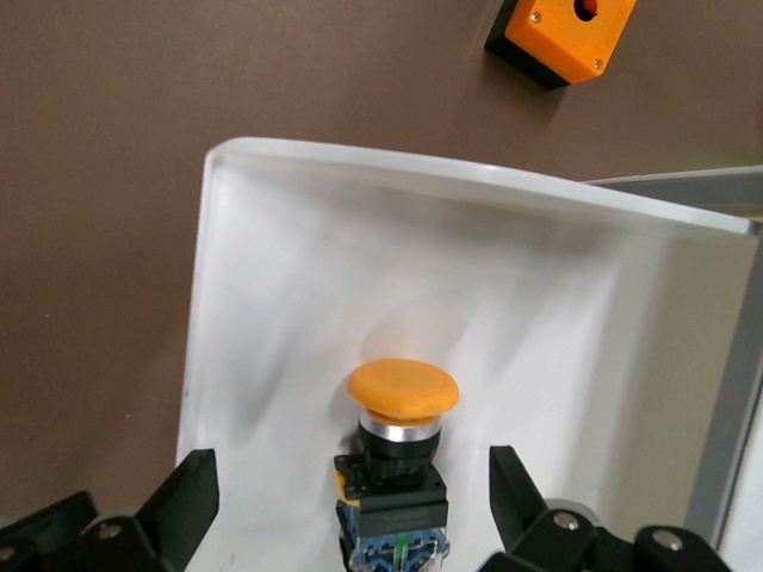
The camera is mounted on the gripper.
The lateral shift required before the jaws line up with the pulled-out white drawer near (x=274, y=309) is 3.0 cm to the left.
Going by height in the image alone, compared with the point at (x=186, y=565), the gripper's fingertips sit higher.
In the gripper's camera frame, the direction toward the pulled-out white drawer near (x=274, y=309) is up.
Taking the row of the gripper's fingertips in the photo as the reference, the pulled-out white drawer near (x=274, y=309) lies above it.
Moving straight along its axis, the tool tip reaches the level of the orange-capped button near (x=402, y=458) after 2.3 cm.
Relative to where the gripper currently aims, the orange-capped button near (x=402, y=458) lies 1.8 cm to the right and 1.3 cm down.
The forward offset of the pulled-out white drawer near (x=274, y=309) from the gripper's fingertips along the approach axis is 1.7 cm.
